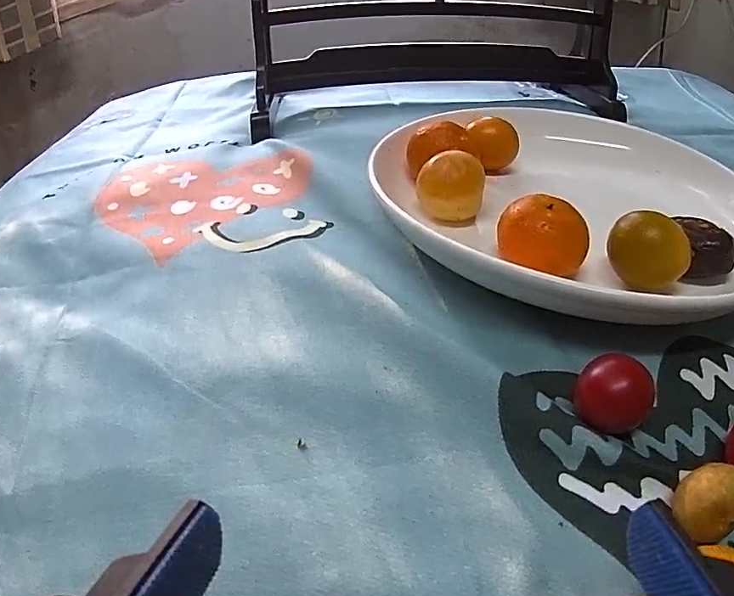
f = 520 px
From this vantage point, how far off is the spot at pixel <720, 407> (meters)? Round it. 0.18 m
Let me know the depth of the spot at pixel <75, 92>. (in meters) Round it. 1.00 m
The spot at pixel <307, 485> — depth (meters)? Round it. 0.17 m
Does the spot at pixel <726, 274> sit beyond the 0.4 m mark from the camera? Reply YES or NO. NO
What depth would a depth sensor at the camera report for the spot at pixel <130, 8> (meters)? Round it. 0.92 m
